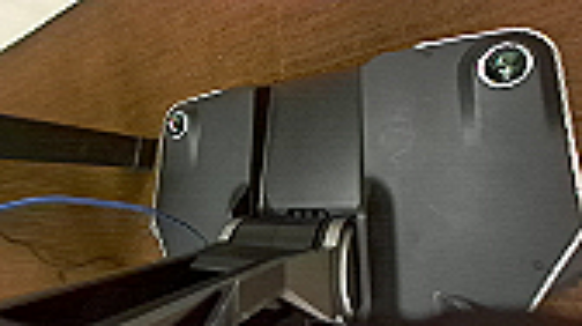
Range to pixel (x=510, y=53)?

0.376 meters

Estimate the real-world distance between pixel (x=230, y=275) and pixel (x=562, y=261).

0.349 meters

how far away is pixel (x=230, y=275) from the camera in this shot

0.245 meters

distance camera pixel (x=528, y=178)

0.363 meters

need distance pixel (x=510, y=53) to pixel (x=98, y=286)

0.487 meters

Say the depth of pixel (x=386, y=265).

0.399 meters

Report the point-to-point distance between pixel (x=528, y=178) and pixel (x=292, y=254).

0.286 meters

